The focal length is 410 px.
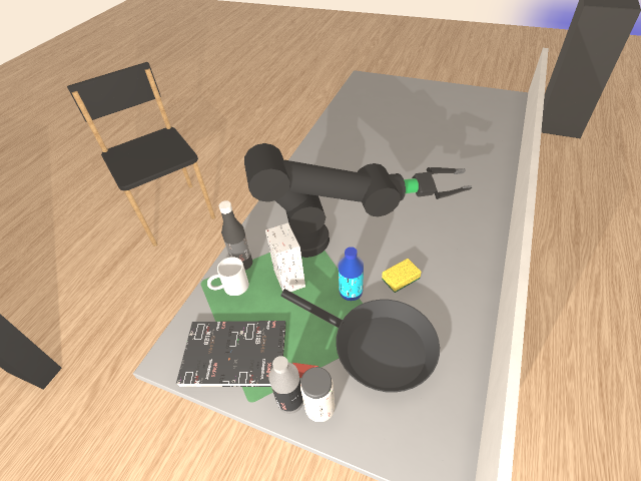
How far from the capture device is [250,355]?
0.99 meters

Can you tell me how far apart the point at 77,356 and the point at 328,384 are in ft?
5.58

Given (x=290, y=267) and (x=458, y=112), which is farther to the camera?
(x=458, y=112)

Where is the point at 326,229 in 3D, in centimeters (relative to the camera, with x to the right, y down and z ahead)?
(1.6, -3.1, 123.7)

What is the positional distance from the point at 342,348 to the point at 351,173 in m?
0.45

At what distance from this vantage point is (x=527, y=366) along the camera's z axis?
72.37 inches

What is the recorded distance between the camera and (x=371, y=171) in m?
1.12

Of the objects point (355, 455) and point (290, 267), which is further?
point (290, 267)

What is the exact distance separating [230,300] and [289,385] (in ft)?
1.24

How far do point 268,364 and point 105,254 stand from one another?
1.88m

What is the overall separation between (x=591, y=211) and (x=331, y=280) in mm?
2069

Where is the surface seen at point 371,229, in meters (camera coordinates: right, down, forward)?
(0.156, -0.032, 1.277)

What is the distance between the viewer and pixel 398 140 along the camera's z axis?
5.212ft

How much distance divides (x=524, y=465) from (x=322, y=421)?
113.5cm

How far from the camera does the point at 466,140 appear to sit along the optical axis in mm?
1564

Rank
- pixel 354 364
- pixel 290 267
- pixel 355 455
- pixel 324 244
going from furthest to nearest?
pixel 324 244, pixel 290 267, pixel 354 364, pixel 355 455

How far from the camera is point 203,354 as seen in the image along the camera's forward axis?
1000 millimetres

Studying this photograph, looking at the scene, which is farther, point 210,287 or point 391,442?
point 210,287

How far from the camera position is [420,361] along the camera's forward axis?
972mm

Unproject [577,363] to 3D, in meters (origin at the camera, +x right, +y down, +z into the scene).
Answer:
(1.140, 0.545, 1.835)

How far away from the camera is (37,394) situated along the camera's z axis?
6.154 feet

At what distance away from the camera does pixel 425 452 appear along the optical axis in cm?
84.4

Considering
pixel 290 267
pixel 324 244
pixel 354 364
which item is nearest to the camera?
pixel 354 364
